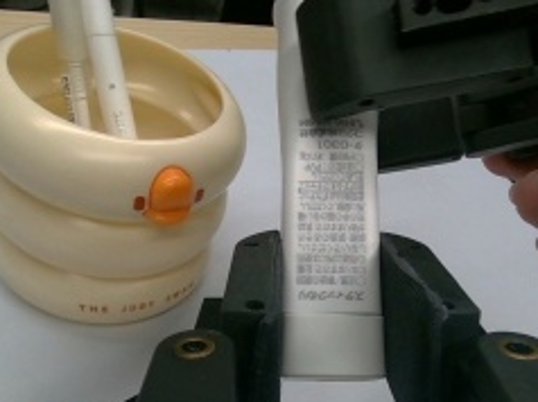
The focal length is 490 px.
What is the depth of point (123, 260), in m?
0.186
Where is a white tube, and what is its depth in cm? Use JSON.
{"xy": [328, 242], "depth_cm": 9.4}
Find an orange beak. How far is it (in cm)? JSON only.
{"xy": [170, 193], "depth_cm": 16.7}
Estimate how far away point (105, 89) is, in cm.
19.9
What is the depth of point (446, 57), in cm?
8.7
